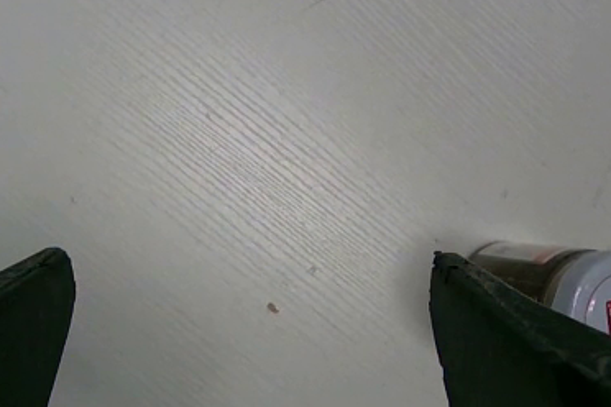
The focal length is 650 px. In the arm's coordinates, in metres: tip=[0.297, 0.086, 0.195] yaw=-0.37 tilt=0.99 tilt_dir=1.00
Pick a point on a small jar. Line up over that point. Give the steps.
Small jar: at (605, 296)
Where the gripper would land: (159, 253)
Error right in the image: about 0.182 m
Error up in the image: about -0.018 m
Image right, in the arm's axes = (cos(yaw), sin(yaw)) = (cos(-0.37), sin(-0.37)) = (0.932, -0.362)
Image up, in the arm's axes = (-sin(yaw), cos(yaw)) = (0.362, 0.932)
Move = error right * image right + error up * image up = 0.182 * (0.932, -0.362) + (-0.018) * (0.362, 0.932) = (0.163, -0.083) m
New position = tip + move = (0.297, 0.086) + (0.163, -0.083) = (0.460, 0.003) m
Length of the move = sqrt(0.163^2 + (-0.083)^2) = 0.183 m
Lined up to begin with (within 0.02 m)? 0.183 >= 0.02, so no
